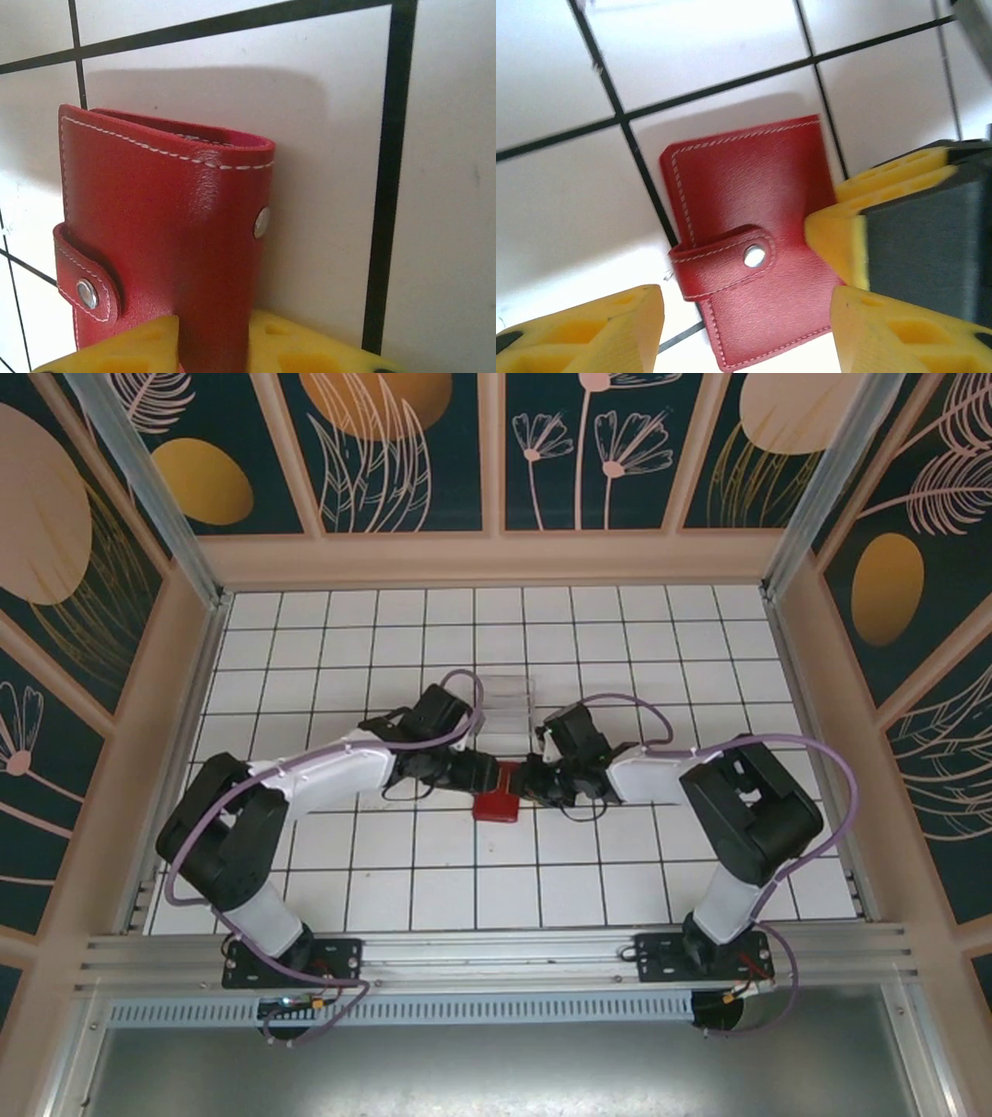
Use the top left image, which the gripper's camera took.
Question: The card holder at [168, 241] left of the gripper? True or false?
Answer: true

